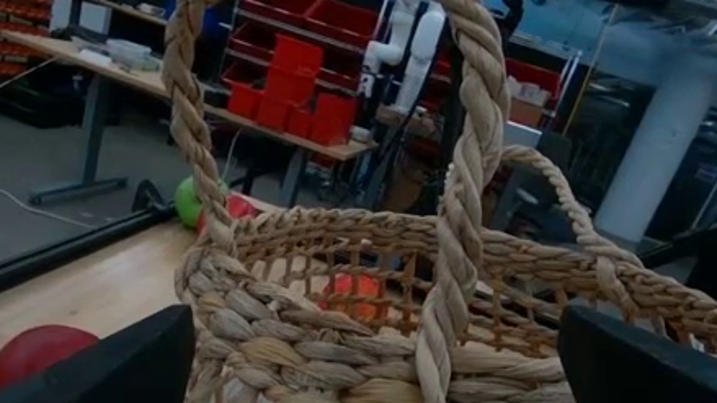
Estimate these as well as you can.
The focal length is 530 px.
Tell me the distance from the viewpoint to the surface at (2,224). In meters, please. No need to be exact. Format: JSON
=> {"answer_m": 2.5}
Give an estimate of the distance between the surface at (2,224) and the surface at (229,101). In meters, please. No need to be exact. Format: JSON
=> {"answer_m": 1.3}
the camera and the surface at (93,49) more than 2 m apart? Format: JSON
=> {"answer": true}
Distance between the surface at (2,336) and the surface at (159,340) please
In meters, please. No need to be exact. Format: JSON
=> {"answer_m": 0.4}
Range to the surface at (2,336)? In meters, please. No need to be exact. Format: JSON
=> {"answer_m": 0.4}
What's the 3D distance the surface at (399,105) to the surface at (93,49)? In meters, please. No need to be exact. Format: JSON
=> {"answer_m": 1.7}
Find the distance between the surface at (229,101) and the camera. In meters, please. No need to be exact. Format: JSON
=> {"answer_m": 2.4}
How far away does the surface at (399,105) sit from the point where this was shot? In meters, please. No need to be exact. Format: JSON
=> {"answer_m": 2.5}
